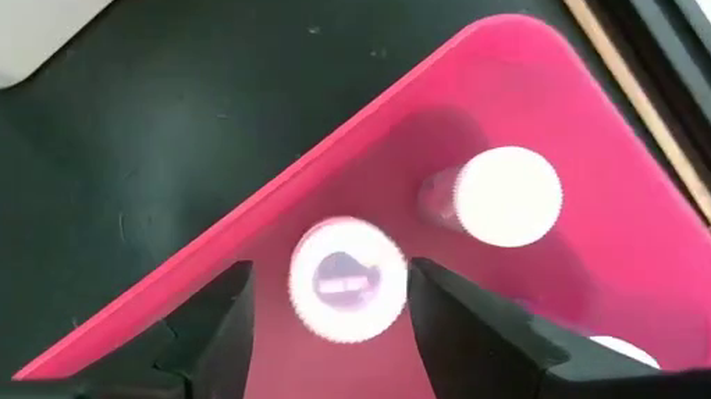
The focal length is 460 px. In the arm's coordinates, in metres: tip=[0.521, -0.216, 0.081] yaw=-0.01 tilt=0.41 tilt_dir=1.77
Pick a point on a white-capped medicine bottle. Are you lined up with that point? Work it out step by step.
White-capped medicine bottle: pixel (345, 280)
Going straight down, the gripper lands at: (341, 281)
Gap right in the picture ≈ 0.001 m
Gap up in the picture ≈ 0.001 m
Picture right, in the arm's axes = (cos(yaw), sin(yaw)) = (cos(-0.01), sin(-0.01)) = (1.000, -0.010)
Picture up, in the arm's axes = (-sin(yaw), cos(yaw)) = (0.010, 1.000)
Move = gap right × picture right + gap up × picture up = 0.001 × (1.000, -0.010) + 0.001 × (0.010, 1.000) = (0.001, 0.001) m
Target = tip + move = (0.521, -0.216) + (0.001, 0.001) = (0.522, -0.215) m
Distance to move = √(0.001² + 0.001²) = 0.001 m
Lined up (within 0.02 m)? 0.001 < 0.02, so yes
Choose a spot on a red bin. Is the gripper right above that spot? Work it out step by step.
Red bin: pixel (315, 195)
Going straight down, the gripper lands at: (341, 281)
Gap right in the picture ≈ -0.010 m
Gap up in the picture ≈ 0.026 m
Picture right, in the arm's axes = (cos(yaw), sin(yaw)) = (cos(-0.01), sin(-0.01)) = (1.000, -0.010)
Picture up, in the arm's axes = (-sin(yaw), cos(yaw)) = (0.010, 1.000)
Move = gap right × picture right + gap up × picture up = -0.010 × (1.000, -0.010) + 0.026 × (0.010, 1.000) = (-0.010, 0.026) m
Target = tip + move = (0.521, -0.216) + (-0.010, 0.026) = (0.511, -0.190) m
Distance to move = √((-0.010)² + 0.026²) = 0.028 m
Lined up (within 0.02 m)? 0.028 ≥ 0.02, so no
